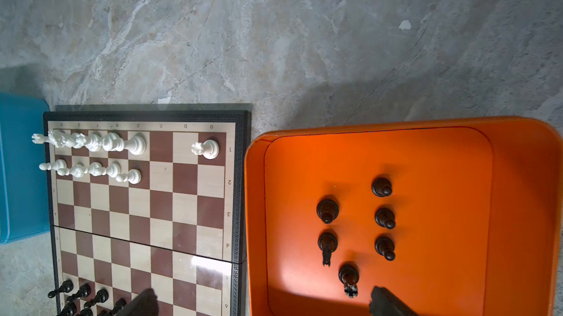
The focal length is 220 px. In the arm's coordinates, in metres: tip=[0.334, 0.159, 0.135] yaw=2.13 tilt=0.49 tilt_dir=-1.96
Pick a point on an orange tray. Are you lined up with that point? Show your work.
Orange tray: at (474, 173)
Where the gripper would land: (299, 222)
Error right in the image ~ 0.135 m
Error up in the image ~ 0.046 m
Image right, in the arm's axes = (cos(yaw), sin(yaw)) = (cos(2.13), sin(2.13)) = (-0.531, 0.848)
Image up, in the arm's axes = (-sin(yaw), cos(yaw)) = (-0.848, -0.531)
Move = error right * image right + error up * image up = 0.135 * (-0.531, 0.848) + 0.046 * (-0.848, -0.531) = (-0.111, 0.090) m
Goal = tip + move = (0.334, 0.159) + (-0.111, 0.090) = (0.223, 0.249) m
Length of the move = sqrt((-0.111)**2 + 0.090**2) = 0.143 m
Lined up (within 0.02 m)? 0.143 >= 0.02, so no
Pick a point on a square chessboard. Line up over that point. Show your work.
Square chessboard: at (155, 233)
Where the gripper would land: (299, 222)
Error right in the image ~ -0.164 m
Error up in the image ~ -0.022 m
Image right, in the arm's axes = (cos(yaw), sin(yaw)) = (cos(2.13), sin(2.13)) = (-0.531, 0.848)
Image up, in the arm's axes = (-sin(yaw), cos(yaw)) = (-0.848, -0.531)
Move = error right * image right + error up * image up = -0.164 * (-0.531, 0.848) + (-0.022) * (-0.848, -0.531) = (0.106, -0.127) m
Goal = tip + move = (0.334, 0.159) + (0.106, -0.127) = (0.440, 0.032) m
Length of the move = sqrt(0.106**2 + (-0.127)**2) = 0.165 m
Lined up already (within 0.02 m)? 0.165 >= 0.02, so no
